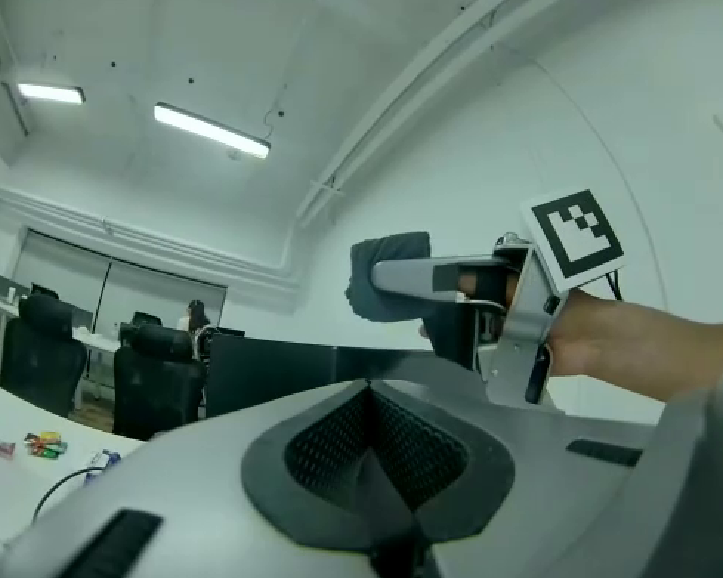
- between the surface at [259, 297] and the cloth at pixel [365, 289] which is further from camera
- The surface at [259, 297].
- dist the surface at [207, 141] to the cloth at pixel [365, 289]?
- Approximately 3.36 m.
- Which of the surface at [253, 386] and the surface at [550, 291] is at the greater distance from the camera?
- The surface at [253, 386].
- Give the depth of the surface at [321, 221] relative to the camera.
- Approximately 3.27 m.
